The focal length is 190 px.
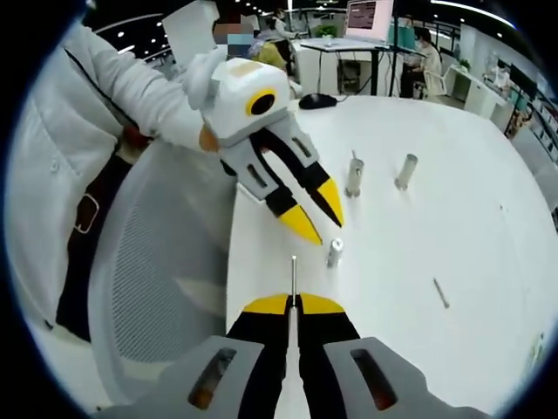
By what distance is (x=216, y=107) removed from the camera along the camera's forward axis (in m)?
0.11

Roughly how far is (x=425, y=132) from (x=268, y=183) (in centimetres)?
46.1

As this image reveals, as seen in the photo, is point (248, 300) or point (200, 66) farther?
point (248, 300)

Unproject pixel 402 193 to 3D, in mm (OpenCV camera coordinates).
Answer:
(193, -33, 267)

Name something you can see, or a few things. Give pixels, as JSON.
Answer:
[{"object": "cotter pin", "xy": [293, 278]}]

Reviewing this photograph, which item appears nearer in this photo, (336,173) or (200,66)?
(200,66)

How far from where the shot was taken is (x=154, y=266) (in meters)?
0.19

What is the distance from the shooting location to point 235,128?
0.14 m

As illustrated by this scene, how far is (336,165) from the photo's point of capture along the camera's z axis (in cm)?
32.2

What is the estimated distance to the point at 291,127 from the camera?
0.17 metres

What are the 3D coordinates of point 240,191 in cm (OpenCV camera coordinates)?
(-8.5, -3.8, 32.2)

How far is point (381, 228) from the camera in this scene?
0.24 m

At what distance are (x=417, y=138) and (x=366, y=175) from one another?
21.3 centimetres

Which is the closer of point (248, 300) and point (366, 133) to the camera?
point (248, 300)

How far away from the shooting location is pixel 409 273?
19.9 centimetres

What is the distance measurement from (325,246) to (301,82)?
200.5 centimetres

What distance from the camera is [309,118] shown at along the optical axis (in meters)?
0.43

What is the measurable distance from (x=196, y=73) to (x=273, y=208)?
5.23 inches
